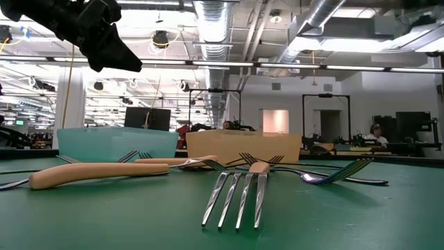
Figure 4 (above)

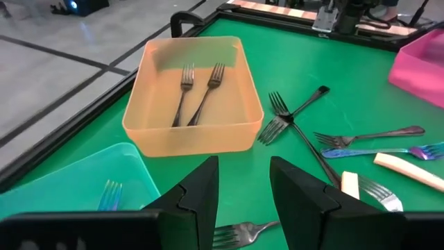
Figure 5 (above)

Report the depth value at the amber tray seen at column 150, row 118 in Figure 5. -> The amber tray seen at column 150, row 118 in Figure 5 is at a depth of 387 mm.
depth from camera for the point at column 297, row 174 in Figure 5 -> In camera coordinates, the point at column 297, row 174 in Figure 5 has a depth of 83 mm.
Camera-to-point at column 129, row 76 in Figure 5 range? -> Along the camera's viewing axis, the point at column 129, row 76 in Figure 5 is 448 mm out.
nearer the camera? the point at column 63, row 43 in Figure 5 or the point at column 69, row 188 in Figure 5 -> Out of the point at column 63, row 43 in Figure 5 and the point at column 69, row 188 in Figure 5, closest to the camera is the point at column 69, row 188 in Figure 5.
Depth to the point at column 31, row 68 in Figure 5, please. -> The photo places the point at column 31, row 68 in Figure 5 at a depth of 1984 mm.
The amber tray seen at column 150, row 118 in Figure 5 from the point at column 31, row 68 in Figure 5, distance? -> Measured point to point, the amber tray seen at column 150, row 118 in Figure 5 and the point at column 31, row 68 in Figure 5 are 2313 mm apart.
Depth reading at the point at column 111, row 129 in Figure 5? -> The range from the camera to the point at column 111, row 129 in Figure 5 is 372 mm.
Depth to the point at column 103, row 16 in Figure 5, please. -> The camera sees the point at column 103, row 16 in Figure 5 at a depth of 2817 mm.
